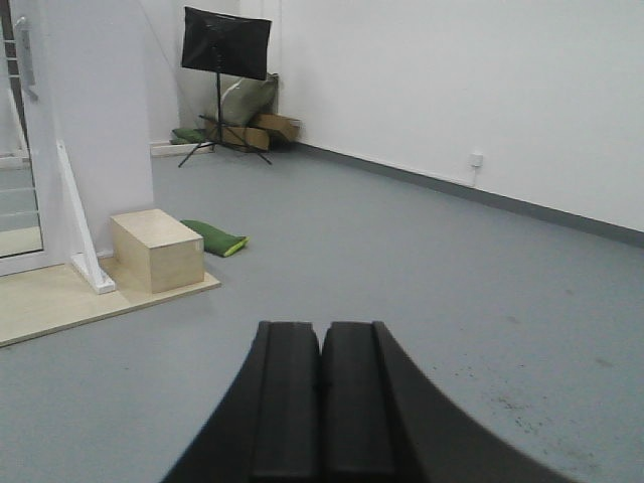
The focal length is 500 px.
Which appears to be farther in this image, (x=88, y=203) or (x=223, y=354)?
(x=88, y=203)

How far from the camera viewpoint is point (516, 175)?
137.77 inches

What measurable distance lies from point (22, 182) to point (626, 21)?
322.4 centimetres

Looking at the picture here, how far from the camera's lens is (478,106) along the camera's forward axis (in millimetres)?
3631

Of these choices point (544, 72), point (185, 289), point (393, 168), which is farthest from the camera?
point (393, 168)

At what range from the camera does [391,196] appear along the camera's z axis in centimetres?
384.6

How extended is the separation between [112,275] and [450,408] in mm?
2378

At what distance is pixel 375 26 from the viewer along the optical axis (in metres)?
4.233

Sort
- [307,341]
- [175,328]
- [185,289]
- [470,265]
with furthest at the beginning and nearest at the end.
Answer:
[470,265] > [185,289] > [175,328] > [307,341]

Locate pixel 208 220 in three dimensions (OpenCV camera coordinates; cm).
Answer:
(-69.8, -3.4, 311.9)

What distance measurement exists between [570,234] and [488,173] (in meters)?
0.771

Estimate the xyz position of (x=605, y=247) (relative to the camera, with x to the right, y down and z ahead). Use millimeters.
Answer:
(1675, 121, 2952)

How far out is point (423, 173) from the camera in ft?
13.532

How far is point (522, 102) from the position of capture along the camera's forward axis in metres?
3.366

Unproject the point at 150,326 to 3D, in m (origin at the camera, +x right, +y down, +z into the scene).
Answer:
(-0.644, 0.380, 1.899)

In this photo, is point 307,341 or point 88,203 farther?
point 88,203

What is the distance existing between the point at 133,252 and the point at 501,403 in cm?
159.5

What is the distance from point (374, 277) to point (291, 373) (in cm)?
234.3

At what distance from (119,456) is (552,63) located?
10.413 feet

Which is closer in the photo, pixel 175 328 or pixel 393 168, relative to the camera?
pixel 175 328

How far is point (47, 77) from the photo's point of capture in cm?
210.7

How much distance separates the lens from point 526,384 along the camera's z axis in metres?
1.663

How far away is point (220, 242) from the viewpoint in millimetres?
2627
